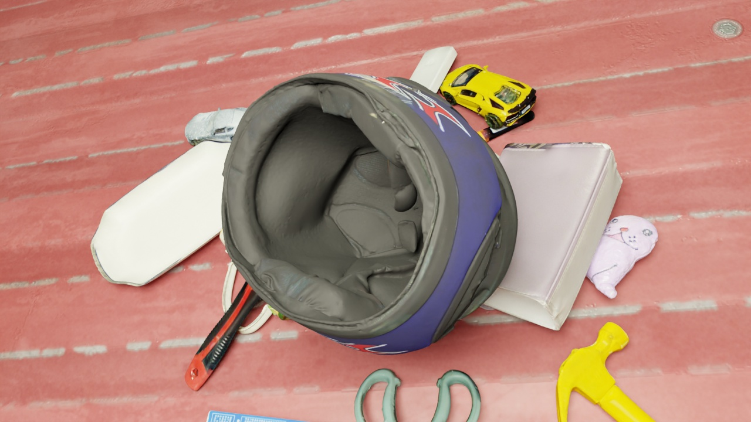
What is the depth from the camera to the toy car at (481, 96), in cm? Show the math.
Edges: (449, 72), (525, 114)
Actual span across the view ≈ 12.2 cm
Span in pixels = √((525 − 449)² + (114 − 72)²) = 87 px
Focal length ≈ 540 px
Distance = focal length × actual span ÷ span in pixels = 540 × 12.2 ÷ 87 = 75.7 cm
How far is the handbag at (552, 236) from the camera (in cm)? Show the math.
Edges: (563, 142), (544, 327)
Actual span across the view ≈ 21.4 cm
Span in pixels = √((563 − 544)² + (327 − 142)²) = 186 px
Distance = focal length × actual span ÷ span in pixels = 540 × 21.4 ÷ 186 = 62.1 cm
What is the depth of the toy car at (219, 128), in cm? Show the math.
Edges: (187, 141), (246, 108)
Actual span across the view ≈ 10.6 cm
Span in pixels = √((246 − 187)² + (141 − 108)²) = 68 px
Distance = focal length × actual span ÷ span in pixels = 540 × 10.6 ÷ 68 = 84.2 cm
